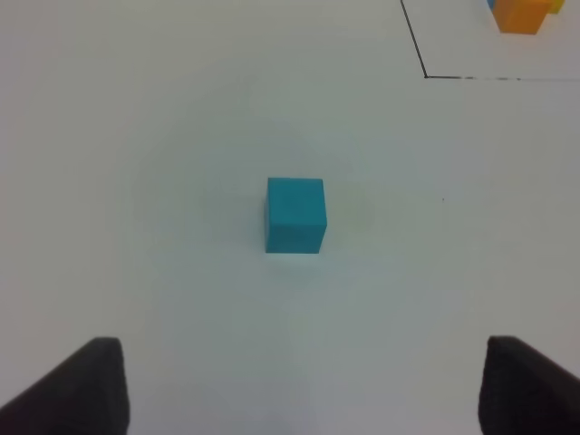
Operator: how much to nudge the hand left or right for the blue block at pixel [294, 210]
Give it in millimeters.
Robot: The sideways correction needed to align the end effector with the blue block at pixel [294, 210] is 2 mm left.
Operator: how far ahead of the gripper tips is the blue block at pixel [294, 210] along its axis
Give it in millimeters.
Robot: In the gripper's forward direction, the gap from the tips to the blue block at pixel [294, 210] measures 241 mm.
